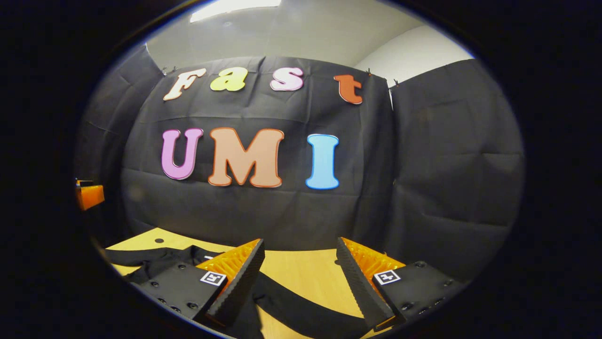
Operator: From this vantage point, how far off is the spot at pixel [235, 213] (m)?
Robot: 0.672 m
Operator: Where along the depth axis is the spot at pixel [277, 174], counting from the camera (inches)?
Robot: 27.2 in
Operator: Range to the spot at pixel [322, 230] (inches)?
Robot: 27.7 in
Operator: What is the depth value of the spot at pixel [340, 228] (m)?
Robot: 0.714 m
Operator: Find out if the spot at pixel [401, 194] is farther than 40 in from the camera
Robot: No
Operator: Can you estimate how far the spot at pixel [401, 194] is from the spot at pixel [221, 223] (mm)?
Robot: 995 mm
